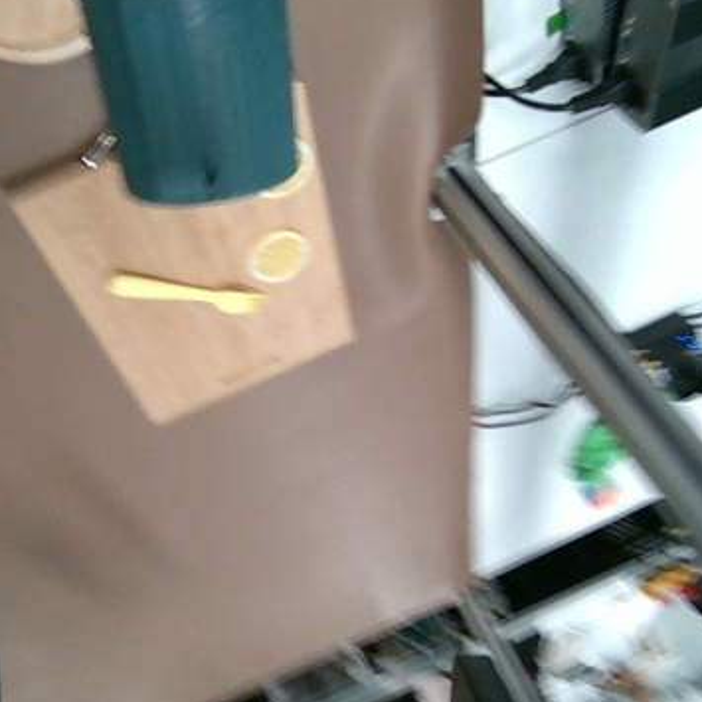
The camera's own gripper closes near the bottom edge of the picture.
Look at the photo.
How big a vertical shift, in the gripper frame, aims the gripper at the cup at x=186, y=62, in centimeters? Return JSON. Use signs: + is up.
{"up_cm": 17.1}

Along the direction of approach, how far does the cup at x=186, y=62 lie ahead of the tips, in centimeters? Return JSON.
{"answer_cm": 11.4}

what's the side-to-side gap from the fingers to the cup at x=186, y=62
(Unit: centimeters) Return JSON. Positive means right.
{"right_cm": -2.0}

